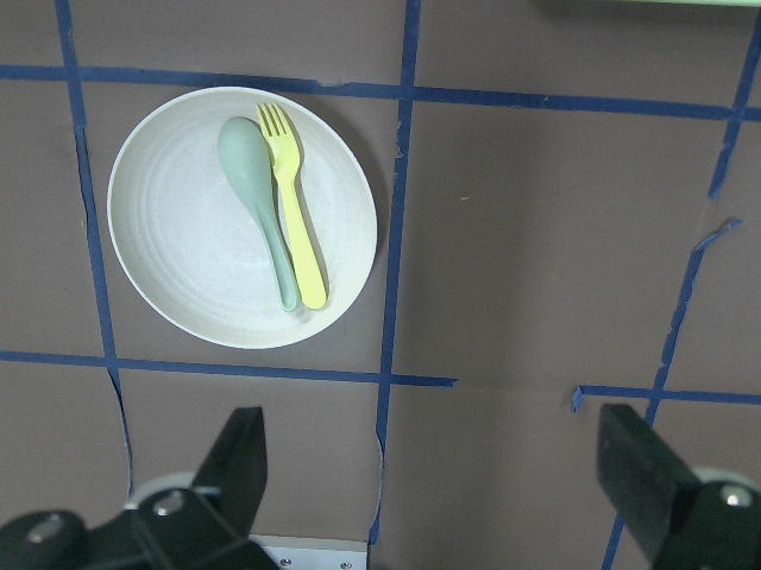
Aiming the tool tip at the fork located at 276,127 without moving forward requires 9.9 cm left and 9.8 cm up.
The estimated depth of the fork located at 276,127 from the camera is 39.9 cm.
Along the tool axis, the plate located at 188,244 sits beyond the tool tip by 28.4 cm.
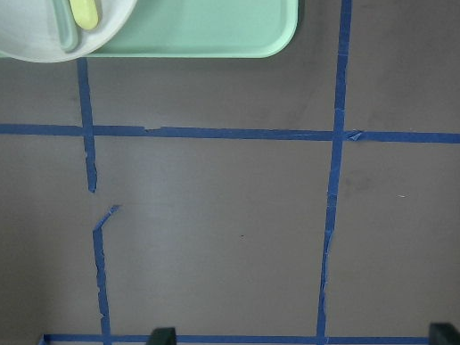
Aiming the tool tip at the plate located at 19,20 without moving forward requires 23.8 cm left and 18.4 cm up.
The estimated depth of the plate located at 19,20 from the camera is 36.9 cm.
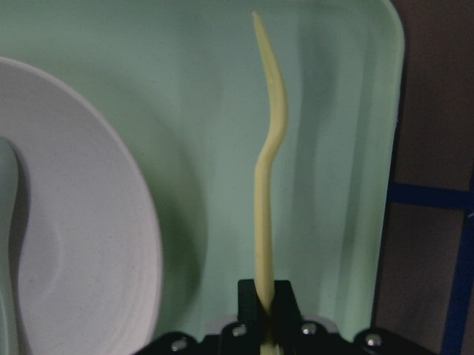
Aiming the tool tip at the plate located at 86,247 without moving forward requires 9.1 cm left and 2.0 cm up.
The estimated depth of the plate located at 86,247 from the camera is 17.8 cm.
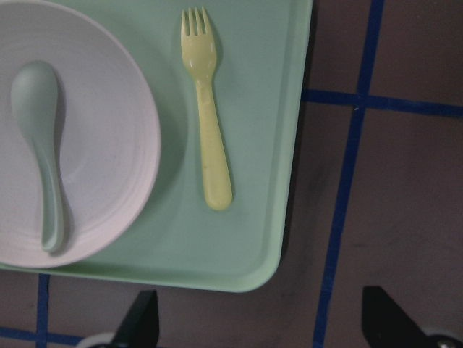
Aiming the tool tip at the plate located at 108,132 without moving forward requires 11.1 cm left and 8.0 cm up.
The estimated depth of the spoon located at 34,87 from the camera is 25.1 cm.
